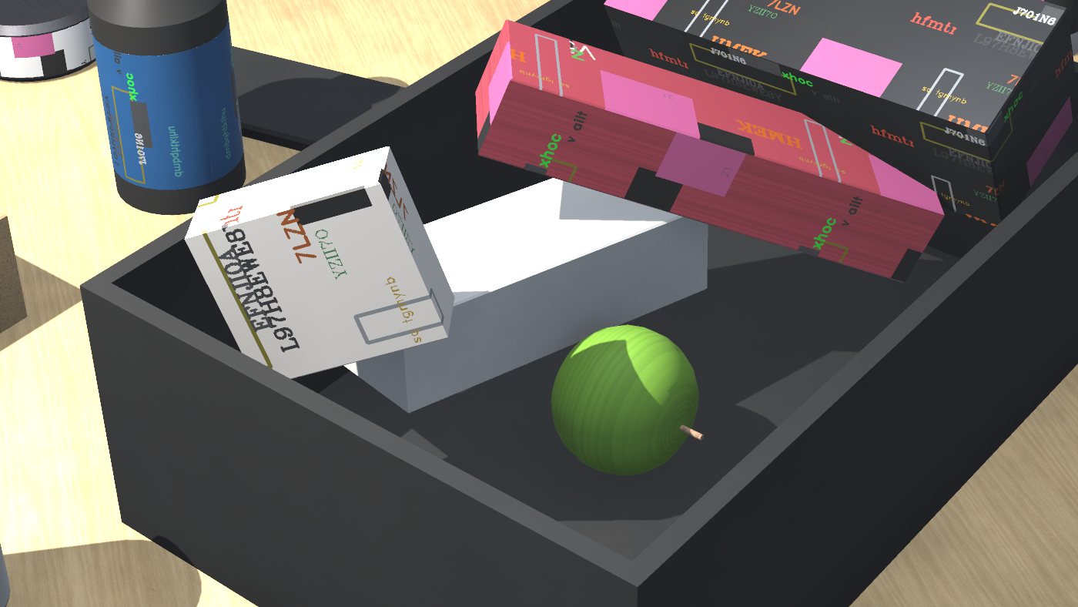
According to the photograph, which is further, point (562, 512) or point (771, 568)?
point (562, 512)

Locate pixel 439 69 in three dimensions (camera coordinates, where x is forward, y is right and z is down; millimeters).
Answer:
(891, -44, -102)

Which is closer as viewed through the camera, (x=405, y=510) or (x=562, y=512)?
(x=405, y=510)

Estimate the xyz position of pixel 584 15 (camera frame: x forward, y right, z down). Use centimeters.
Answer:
(95.4, 2.1, -13.5)

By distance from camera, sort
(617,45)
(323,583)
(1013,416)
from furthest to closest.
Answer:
(617,45) > (1013,416) > (323,583)

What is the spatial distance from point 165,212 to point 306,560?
31.4cm

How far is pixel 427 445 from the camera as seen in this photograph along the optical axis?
2.846 ft

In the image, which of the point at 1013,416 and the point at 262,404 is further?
the point at 1013,416

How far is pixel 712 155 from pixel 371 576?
0.228 metres

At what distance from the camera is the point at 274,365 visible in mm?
771

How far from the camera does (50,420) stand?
34.97 inches

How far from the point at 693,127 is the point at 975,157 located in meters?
0.115

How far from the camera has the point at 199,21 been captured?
963 millimetres

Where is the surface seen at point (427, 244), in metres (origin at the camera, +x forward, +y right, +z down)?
(0.766, -0.042, -0.022)

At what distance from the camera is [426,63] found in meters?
1.136

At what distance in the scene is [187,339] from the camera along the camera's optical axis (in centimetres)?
73.6

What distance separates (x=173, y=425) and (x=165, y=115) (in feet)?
0.842

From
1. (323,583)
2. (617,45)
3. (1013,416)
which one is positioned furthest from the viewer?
(617,45)

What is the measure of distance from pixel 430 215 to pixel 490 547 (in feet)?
0.891

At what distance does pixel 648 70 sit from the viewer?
2.804ft

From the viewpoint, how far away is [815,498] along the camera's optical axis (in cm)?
72.2

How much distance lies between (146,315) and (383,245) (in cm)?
9.2

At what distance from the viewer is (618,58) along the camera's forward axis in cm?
85.3
